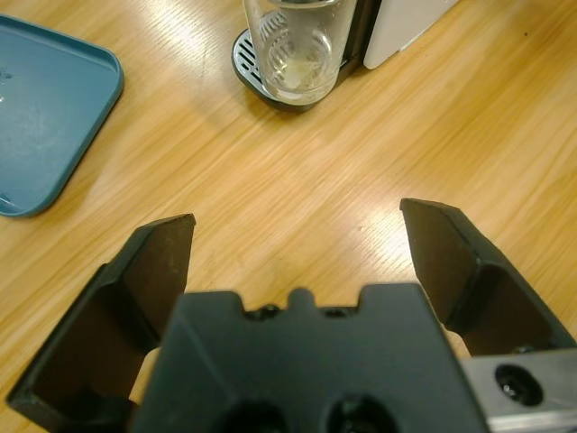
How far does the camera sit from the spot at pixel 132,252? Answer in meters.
around 0.081 m
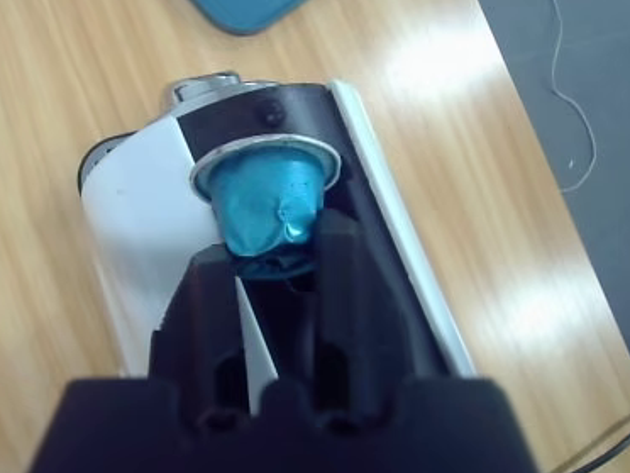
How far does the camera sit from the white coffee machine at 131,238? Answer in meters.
around 0.140 m
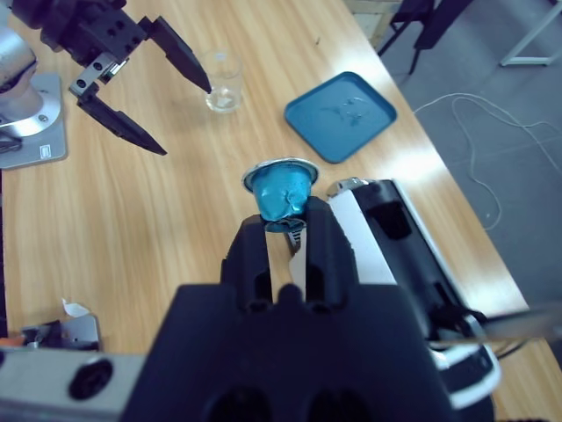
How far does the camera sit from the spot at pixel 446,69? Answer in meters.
around 2.039 m
